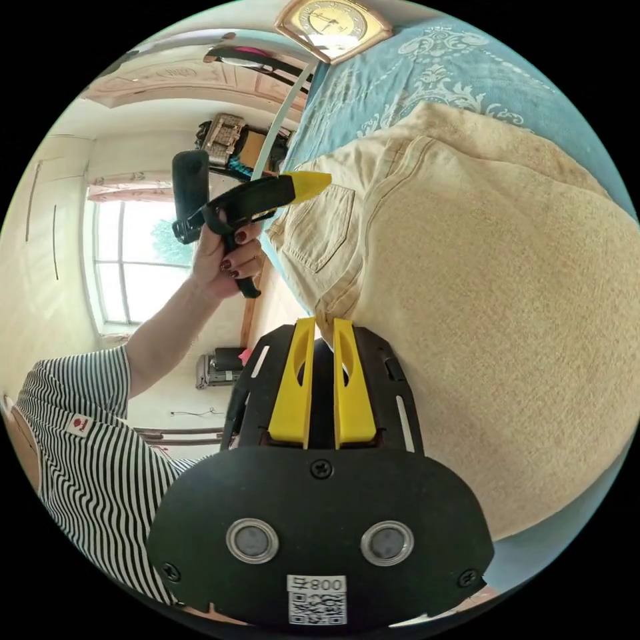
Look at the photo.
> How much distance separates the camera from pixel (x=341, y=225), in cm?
The depth is 21.4cm.
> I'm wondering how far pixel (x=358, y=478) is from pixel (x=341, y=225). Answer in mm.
That's roughly 240mm.
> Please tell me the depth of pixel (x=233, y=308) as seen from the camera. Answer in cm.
The depth is 273.9cm.
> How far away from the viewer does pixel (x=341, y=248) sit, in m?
About 0.208m.
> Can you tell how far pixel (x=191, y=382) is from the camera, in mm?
It's 2764mm away.
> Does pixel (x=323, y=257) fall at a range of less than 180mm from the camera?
no
